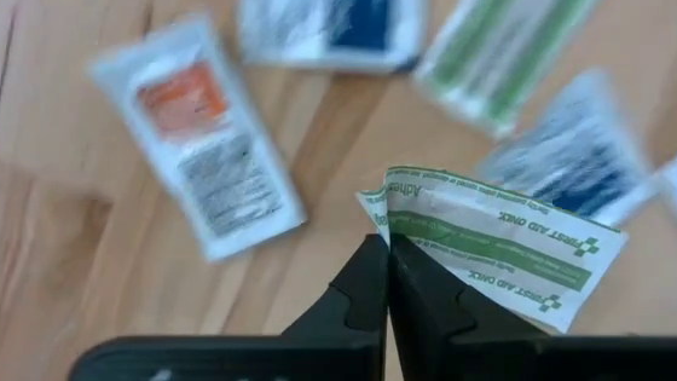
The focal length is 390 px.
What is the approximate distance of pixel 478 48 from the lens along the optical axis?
11.7cm

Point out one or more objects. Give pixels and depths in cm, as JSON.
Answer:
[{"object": "thin green-and-white paper strip packet", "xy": [495, 246], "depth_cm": 11.1}]

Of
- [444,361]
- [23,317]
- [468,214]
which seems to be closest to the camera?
[444,361]

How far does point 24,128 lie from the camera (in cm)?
11.4

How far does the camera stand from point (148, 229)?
0.125 metres

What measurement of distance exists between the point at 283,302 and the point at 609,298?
0.124 metres

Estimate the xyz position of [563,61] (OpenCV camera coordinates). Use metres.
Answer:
(0.071, -0.041, 0.120)

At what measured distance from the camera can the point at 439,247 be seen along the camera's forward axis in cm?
11.0

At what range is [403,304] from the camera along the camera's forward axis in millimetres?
80

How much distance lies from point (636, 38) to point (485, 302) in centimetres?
11.0

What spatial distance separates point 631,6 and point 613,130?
0.038 metres

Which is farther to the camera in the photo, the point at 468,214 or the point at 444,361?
the point at 468,214

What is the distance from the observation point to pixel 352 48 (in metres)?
0.114

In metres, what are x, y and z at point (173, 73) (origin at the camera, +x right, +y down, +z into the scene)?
(-0.047, -0.034, 0.113)

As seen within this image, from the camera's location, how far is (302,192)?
12.6 cm

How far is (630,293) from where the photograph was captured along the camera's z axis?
0.146 m

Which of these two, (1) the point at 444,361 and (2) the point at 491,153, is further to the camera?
(2) the point at 491,153

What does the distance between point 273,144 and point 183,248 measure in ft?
0.148
